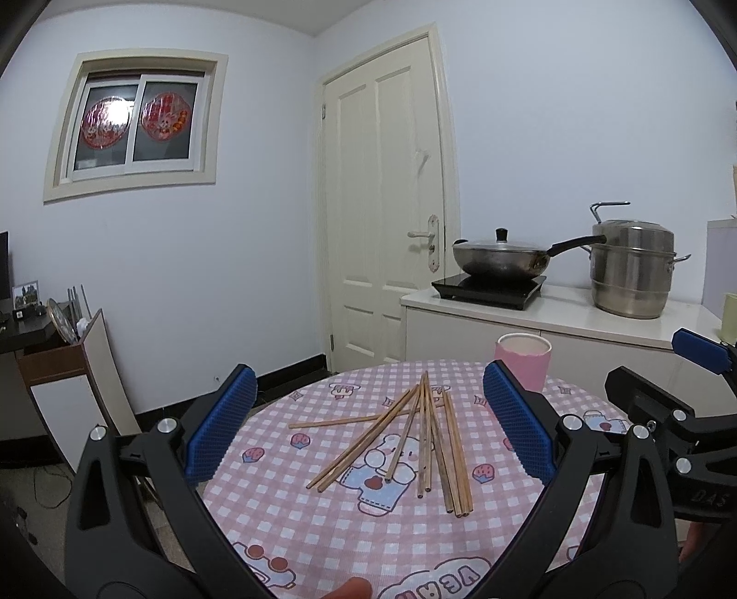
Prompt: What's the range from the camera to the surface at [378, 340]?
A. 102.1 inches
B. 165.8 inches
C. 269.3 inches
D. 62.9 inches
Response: D

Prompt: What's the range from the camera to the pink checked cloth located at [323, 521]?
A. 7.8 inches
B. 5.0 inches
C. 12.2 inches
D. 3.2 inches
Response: A

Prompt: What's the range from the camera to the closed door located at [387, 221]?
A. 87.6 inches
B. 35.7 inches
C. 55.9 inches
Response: C

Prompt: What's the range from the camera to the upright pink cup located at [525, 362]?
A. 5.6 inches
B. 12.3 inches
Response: B

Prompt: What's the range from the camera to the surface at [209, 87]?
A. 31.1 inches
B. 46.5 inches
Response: B

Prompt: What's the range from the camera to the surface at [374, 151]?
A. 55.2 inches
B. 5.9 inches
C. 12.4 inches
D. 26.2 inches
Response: A

